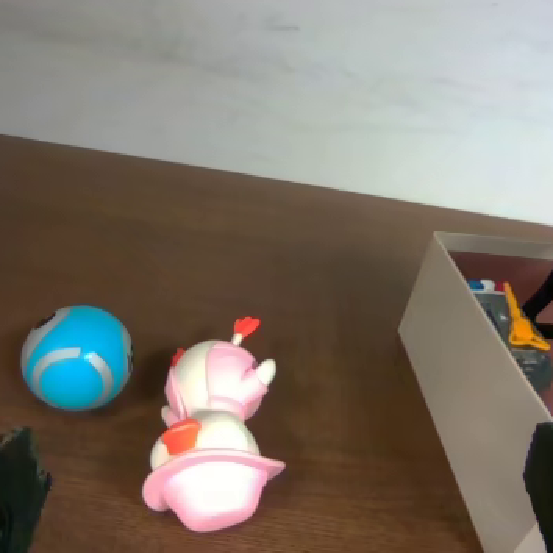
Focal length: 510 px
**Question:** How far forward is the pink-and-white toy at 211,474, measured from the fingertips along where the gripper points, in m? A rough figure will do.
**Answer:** approximately 0.09m

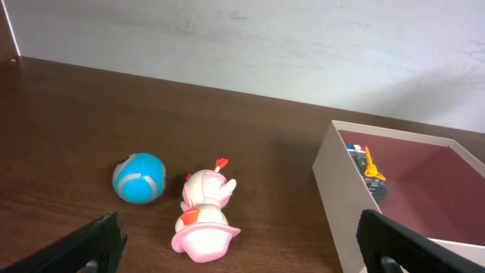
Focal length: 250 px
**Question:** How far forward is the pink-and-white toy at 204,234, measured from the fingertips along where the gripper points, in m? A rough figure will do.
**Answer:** approximately 0.09m

